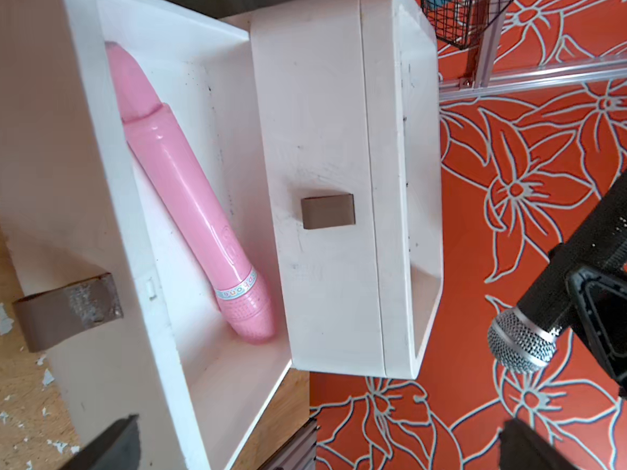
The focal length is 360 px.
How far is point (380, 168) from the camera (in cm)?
24.0
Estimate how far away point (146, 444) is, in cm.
18.6
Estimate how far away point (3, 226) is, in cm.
17.3
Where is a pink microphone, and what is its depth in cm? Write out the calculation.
Pixel: (157, 141)
Edges: (164, 203), (207, 180)
Span in pixels = √((207 − 164)² + (203 − 180)²) = 49 px
Real span ≈ 3.2 cm
Distance = focal length × real span / span in pixels = 360 × 3.2 / 49 = 23.5 cm
